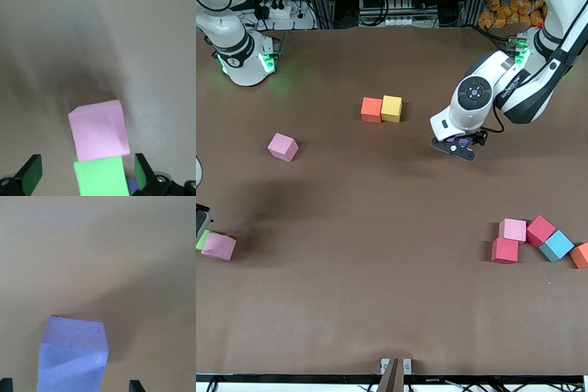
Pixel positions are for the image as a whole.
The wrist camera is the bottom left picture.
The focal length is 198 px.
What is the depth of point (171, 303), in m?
0.22
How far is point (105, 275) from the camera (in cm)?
20.7
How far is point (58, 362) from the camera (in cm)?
17.9
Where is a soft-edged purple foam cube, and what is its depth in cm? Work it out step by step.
Position in the image: (71, 356)
Edge pixels: (38, 354), (106, 361)
Size in pixels = √((106 - 38)² + (361 - 354)²) = 68 px
Actual size ≈ 6.2 cm
Depth = focal length · actual size / size in pixels = 198 · 6.2 / 68 = 18.1 cm
